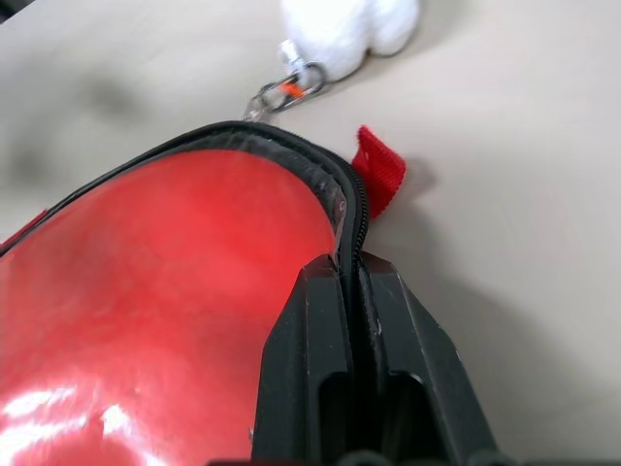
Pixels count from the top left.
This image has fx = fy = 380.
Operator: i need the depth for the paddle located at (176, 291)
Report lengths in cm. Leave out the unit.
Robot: 12.6
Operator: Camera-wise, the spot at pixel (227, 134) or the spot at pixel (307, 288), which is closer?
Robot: spot at pixel (307, 288)
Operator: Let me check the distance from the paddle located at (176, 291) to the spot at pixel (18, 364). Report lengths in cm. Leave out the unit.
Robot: 7.2
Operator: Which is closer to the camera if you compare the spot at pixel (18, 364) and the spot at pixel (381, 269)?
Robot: spot at pixel (381, 269)
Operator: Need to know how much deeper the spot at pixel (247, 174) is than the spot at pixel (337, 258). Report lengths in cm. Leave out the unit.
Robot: 4.5
